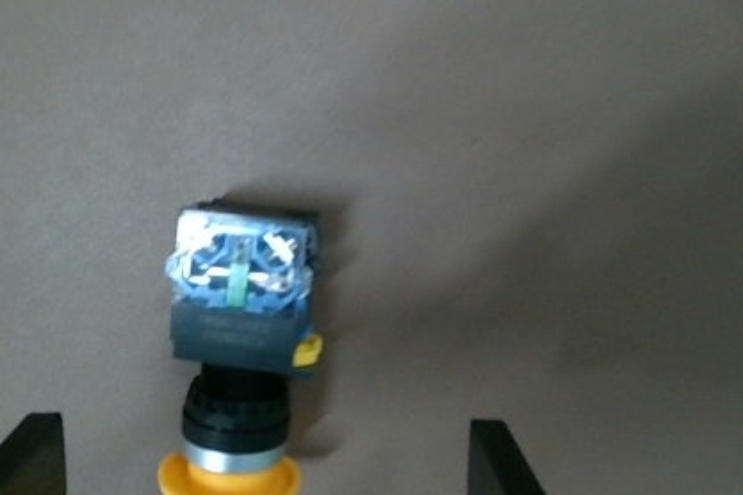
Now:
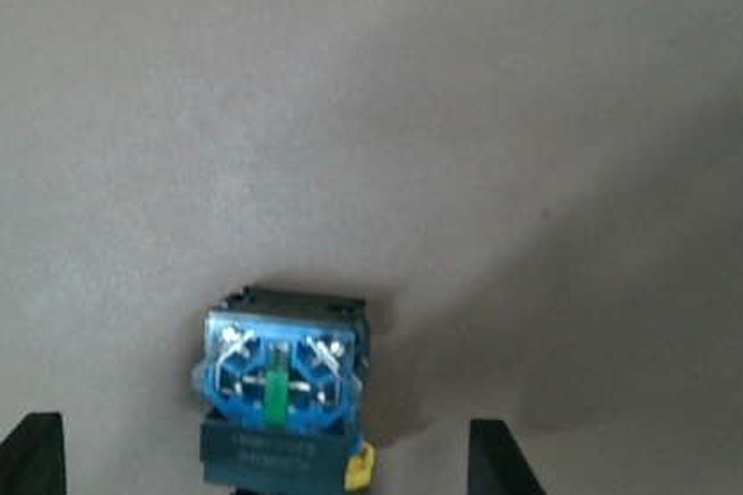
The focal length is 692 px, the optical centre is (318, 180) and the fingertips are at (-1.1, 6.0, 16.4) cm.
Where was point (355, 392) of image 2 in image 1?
[305, 281]
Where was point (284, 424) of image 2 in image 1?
[243, 307]
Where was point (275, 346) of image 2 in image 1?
[238, 241]
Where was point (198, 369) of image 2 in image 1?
[171, 259]
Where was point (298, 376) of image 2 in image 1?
[257, 267]
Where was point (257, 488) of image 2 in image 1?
[219, 362]
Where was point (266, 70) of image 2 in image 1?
[240, 8]
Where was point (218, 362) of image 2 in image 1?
[188, 254]
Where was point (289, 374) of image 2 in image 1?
[250, 265]
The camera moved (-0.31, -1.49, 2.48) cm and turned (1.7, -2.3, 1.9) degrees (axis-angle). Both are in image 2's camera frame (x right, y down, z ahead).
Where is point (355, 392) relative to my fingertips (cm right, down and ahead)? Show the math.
Same point in image 1: (305, 281)
Lens distortion: small
With the camera's turn undone = (305, 281) rotated by (-1.7, 2.3, -1.9) degrees = (336, 302)
Parallax in y = 302 − 392 = -90 px
Pixels from centre = 302 − 180 = 122 px
Depth = (focal length × move down − pixels from centre × move ahead) ÷ parallax = (692 × (-1.49) − 122 × 2.48) ÷ (-90) = (-1031.08 − 302.56) ÷ (-90) = -1333.64 ÷ (-90) = 14.8 cm
Right of the camera = (x − centre x) × depth ÷ focal length = (355 − 318) × 14.8 ÷ 692 = 0.8 cm
Down from the camera = (y − centre y) × depth ÷ focal length = (392 − 180) × 14.8 ÷ 692 = 4.5 cm
Offset = (right, down, depth) − fingertips = (0.8, 4.5, 14.8) − (-1.1, 6.0, 16.4) = (1.9, -1.5, -1.6) cm
Between the fingers? maybe
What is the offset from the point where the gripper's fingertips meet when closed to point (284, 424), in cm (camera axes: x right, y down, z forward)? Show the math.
Same point in image 1: (243, 307)
Lens distortion: small
With the camera's turn undone = (243, 307) rotated by (-1.7, 2.3, -1.9) degrees = (275, 330)
Parallax in y = 330 − 424 = -94 px
Pixels from centre = 330 − 180 = 150 px
Depth = (focal length × move down − pixels from centre × move ahead) ÷ parallax = (692 × (-1.49) − 150 × 2.48) ÷ (-94) = (-1031.08 − 372) ÷ (-94) = -1403.08 ÷ (-94) = 14.9 cm
Right of the camera = (x − centre x) × depth ÷ focal length = (284 − 318) × 14.9 ÷ 692 = -0.7 cm
Down from the camera = (y − centre y) × depth ÷ focal length = (424 − 180) × 14.9 ÷ 692 = 5.3 cm
Offset = (right, down, depth) − fingertips = (-0.7, 5.3, 14.9) − (-1.1, 6.0, 16.4) = (0.4, -0.7, -1.5) cm
Between the fingers? yes
